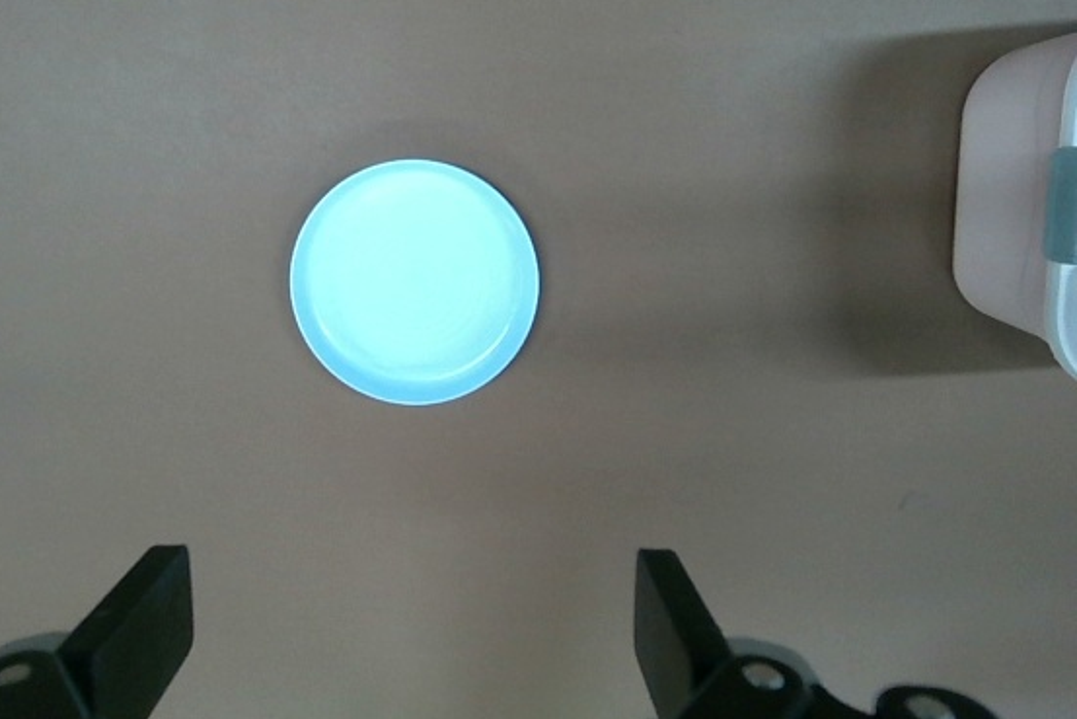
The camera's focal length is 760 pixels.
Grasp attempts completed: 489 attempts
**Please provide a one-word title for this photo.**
Tabletop

**How wide should I open the fingers to get around the blue plate at (x=417, y=279), in inches? Leave out the unit.**
7.4

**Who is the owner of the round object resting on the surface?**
The photo does not reveal who owns it.

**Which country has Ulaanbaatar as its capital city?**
Ulaanbaatar is the capital city of Mongolia.

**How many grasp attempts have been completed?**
A total of 489 grasp attempts have been completed.

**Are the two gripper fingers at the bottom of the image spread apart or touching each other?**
Spread apart

